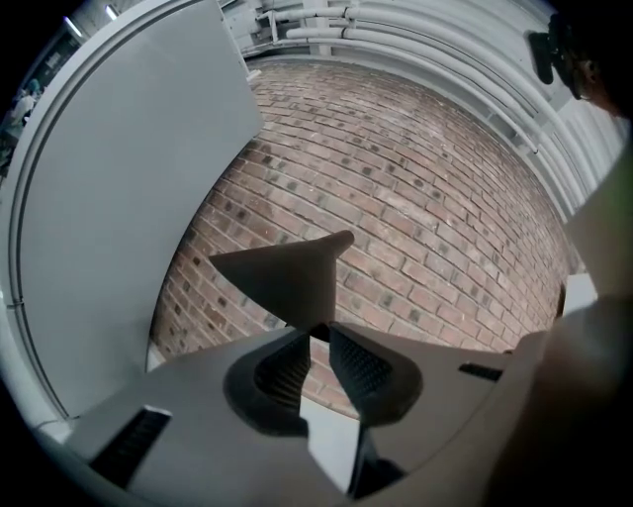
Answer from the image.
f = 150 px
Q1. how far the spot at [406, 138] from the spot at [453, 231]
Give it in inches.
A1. 16.6 inches

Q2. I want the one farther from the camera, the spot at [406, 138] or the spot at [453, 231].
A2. The spot at [406, 138]

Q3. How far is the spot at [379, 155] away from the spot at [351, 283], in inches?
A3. 18.4 inches

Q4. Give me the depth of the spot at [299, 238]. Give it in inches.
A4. 17.5 inches

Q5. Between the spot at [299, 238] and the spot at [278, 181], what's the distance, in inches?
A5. 8.8 inches

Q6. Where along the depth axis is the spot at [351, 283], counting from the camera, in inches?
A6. 16.3 inches

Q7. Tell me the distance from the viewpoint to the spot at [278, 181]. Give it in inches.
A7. 19.1 inches

